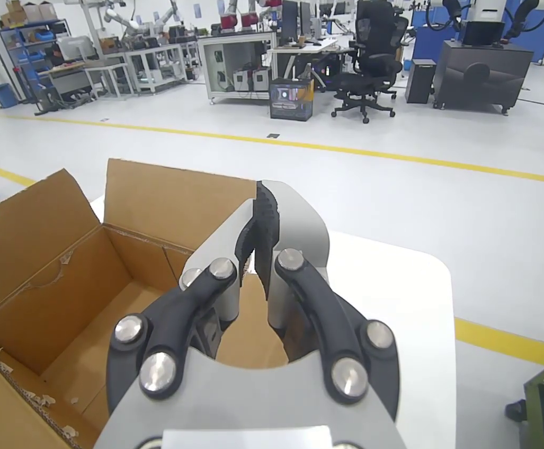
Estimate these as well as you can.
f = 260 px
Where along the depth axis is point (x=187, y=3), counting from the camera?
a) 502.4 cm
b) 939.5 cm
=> a
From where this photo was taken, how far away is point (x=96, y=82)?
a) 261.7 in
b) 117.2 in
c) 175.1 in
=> c
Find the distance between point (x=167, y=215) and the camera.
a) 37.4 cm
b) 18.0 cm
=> a
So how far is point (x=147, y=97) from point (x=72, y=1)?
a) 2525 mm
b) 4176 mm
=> a
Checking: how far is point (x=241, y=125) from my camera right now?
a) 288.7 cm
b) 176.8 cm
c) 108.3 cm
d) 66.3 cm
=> a
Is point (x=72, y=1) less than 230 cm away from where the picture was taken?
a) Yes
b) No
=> b
